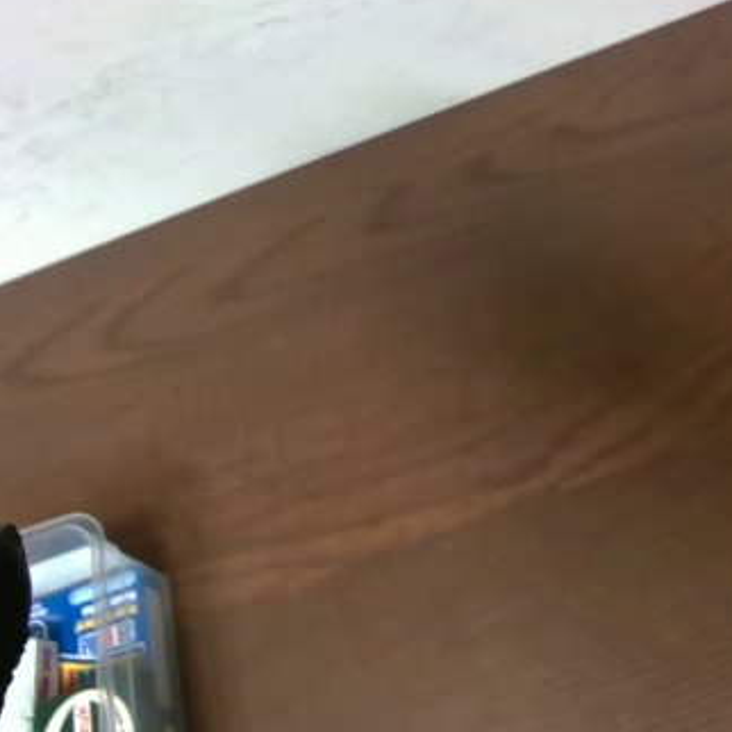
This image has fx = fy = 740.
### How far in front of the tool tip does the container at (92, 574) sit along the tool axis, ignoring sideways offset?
25.1 cm

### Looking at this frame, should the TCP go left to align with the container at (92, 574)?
Yes

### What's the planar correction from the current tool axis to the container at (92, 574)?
17.4 cm to the left and 23.8 cm down

